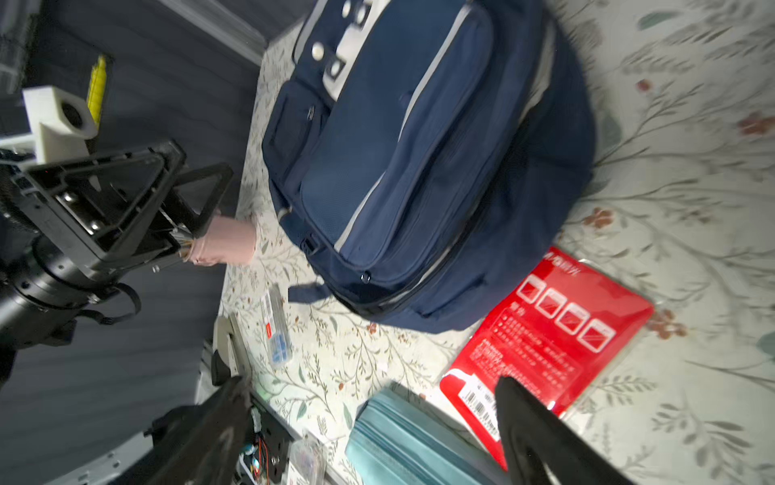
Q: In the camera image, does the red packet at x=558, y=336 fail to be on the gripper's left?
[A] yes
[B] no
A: [A]
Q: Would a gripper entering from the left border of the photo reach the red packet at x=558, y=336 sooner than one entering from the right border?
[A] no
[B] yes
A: [A]
